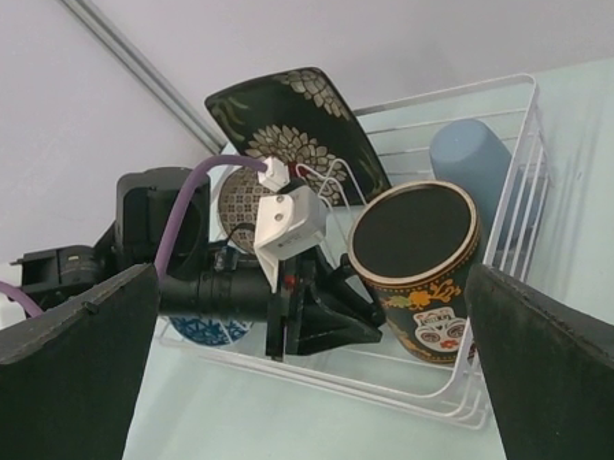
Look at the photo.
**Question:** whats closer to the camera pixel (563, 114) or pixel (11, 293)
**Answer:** Pixel (11, 293)

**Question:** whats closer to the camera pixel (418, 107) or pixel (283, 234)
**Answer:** Pixel (283, 234)

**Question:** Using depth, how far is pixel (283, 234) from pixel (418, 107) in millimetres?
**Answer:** 428 mm

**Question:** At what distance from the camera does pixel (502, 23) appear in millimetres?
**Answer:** 594 mm

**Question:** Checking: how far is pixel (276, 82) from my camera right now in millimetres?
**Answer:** 569 mm

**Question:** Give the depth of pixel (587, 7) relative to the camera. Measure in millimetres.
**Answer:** 536 mm

